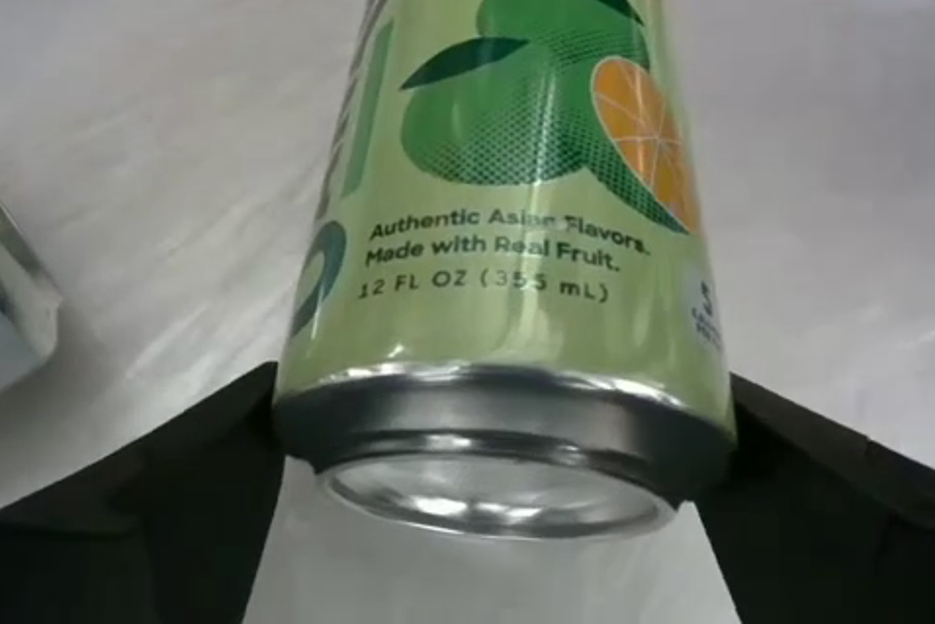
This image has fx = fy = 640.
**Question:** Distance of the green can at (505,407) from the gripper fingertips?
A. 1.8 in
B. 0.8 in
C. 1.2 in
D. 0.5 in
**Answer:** A.

